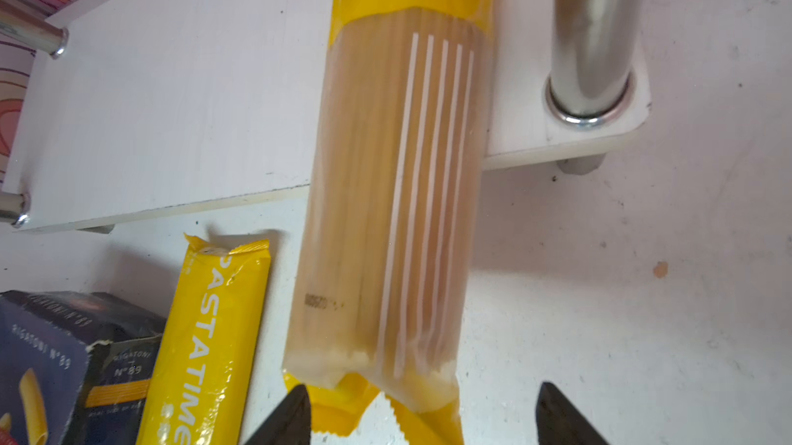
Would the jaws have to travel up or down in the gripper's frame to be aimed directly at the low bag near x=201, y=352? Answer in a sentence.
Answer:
To aim directly at the low bag near x=201, y=352, the end effector must shift, in its own frame, down.
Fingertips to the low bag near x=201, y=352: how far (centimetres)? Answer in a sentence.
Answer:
The gap between the jaw tips and the low bag near x=201, y=352 is about 20.5 centimeters.
